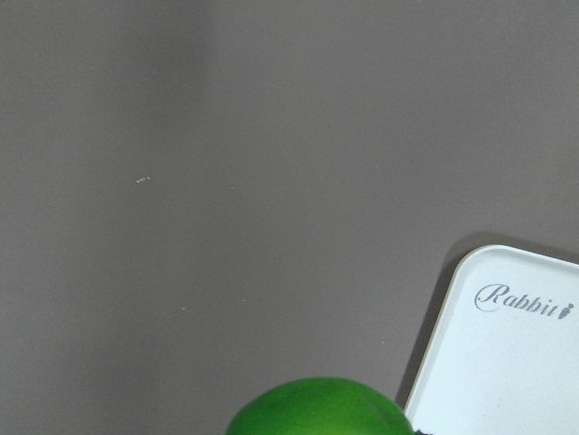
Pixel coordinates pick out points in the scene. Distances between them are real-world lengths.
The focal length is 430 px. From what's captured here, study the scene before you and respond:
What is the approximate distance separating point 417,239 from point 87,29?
1.040 ft

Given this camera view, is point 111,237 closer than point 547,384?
Yes

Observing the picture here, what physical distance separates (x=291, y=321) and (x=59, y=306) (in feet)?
0.678

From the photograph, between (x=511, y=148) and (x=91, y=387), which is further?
(x=91, y=387)

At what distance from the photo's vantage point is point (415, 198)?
0.366 metres

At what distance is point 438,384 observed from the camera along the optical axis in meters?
0.398

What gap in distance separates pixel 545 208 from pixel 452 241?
0.082 m

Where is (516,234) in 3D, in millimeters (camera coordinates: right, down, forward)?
(194, 14, 372)

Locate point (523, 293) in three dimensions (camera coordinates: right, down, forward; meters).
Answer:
(0.205, 0.066, 0.382)

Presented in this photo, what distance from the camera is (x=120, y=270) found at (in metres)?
0.378

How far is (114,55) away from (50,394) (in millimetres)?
309

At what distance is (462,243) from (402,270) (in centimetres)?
5.6

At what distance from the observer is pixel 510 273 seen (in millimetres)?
378

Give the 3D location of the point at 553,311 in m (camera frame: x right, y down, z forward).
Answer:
(0.234, 0.084, 0.385)

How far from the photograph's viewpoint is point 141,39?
34.1 centimetres

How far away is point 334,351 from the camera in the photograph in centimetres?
39.3

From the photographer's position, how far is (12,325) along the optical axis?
387mm

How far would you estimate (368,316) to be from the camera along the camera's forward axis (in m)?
0.386

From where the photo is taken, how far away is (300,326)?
0.388m

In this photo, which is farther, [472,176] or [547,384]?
[547,384]

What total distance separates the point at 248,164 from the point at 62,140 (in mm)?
155
